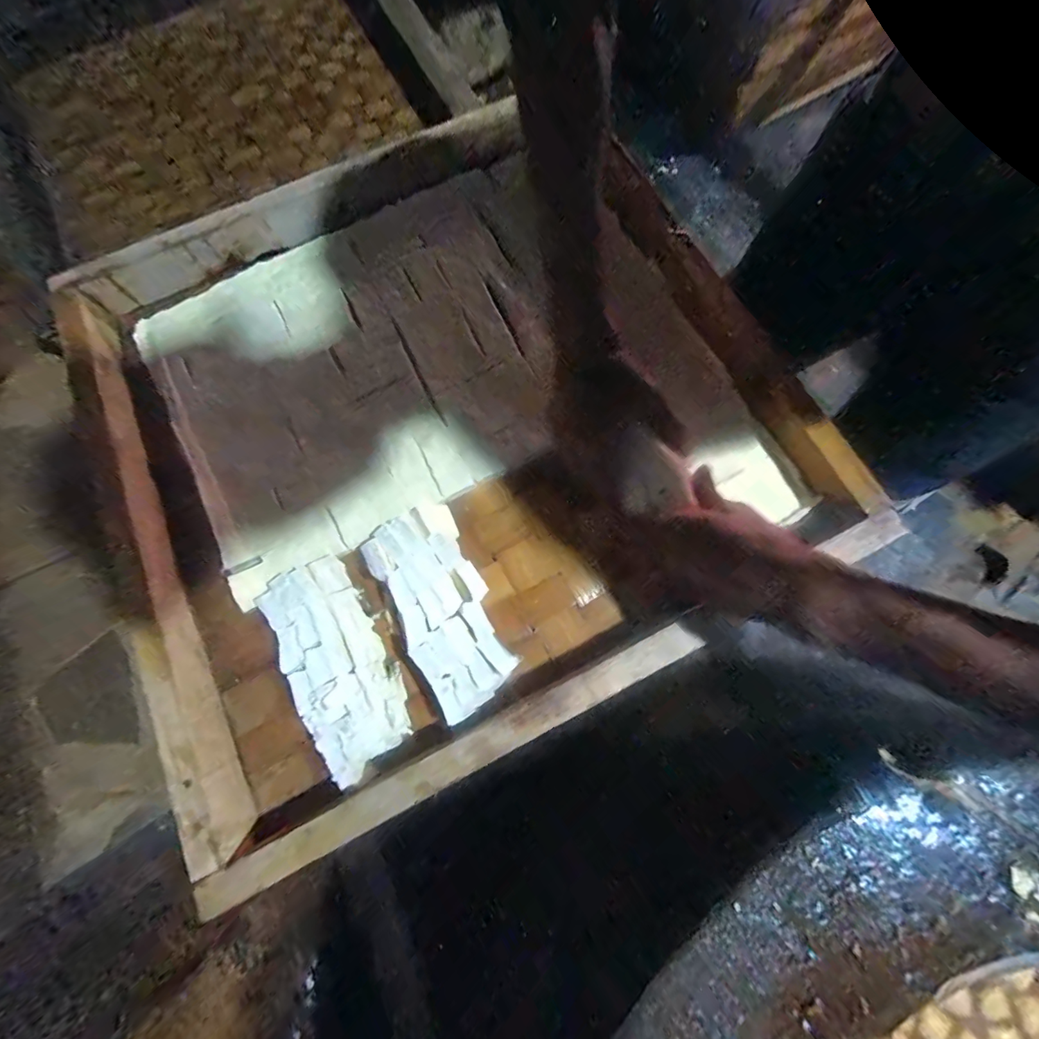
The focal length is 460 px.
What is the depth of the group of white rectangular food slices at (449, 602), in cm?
39.5
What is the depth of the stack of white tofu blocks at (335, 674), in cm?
38.4
